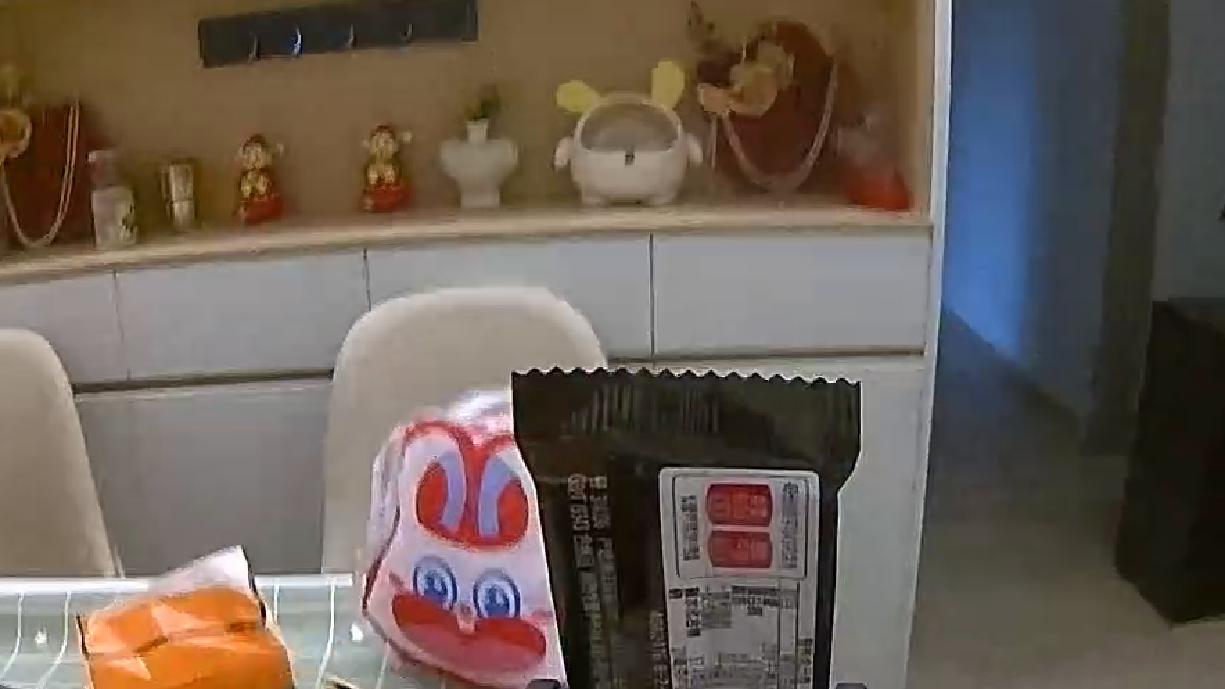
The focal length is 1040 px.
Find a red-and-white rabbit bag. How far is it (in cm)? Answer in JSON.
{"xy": [453, 591], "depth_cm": 71.7}
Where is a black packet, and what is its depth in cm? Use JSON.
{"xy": [692, 496], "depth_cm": 11.8}
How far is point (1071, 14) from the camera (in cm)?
282.7
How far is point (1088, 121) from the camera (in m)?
3.038
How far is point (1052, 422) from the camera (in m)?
3.355
